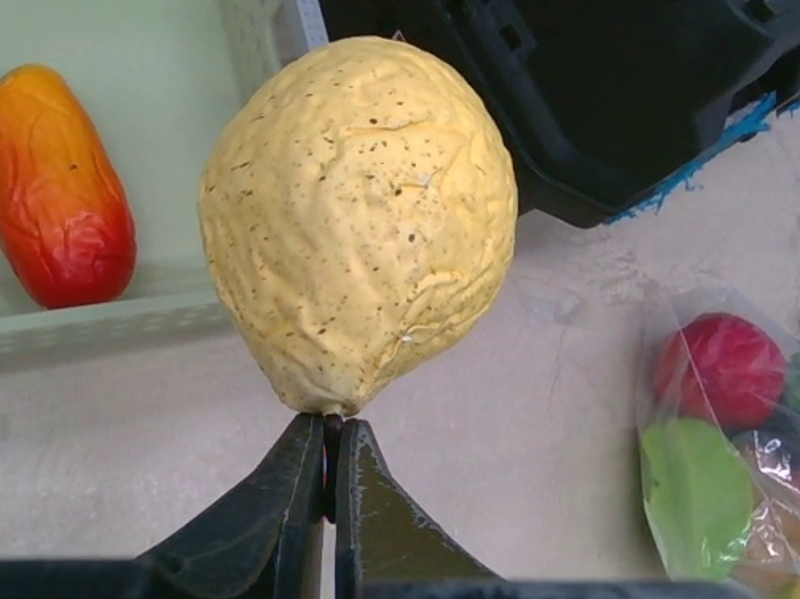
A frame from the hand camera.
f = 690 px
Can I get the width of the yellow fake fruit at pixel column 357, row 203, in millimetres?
It measures about 70 mm.
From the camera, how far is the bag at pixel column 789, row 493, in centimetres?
Roughly 36.9 cm.
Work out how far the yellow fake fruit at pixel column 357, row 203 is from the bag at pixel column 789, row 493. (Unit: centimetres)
About 35.1 cm.
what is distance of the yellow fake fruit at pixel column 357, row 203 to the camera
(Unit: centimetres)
Close to 13.2 cm.
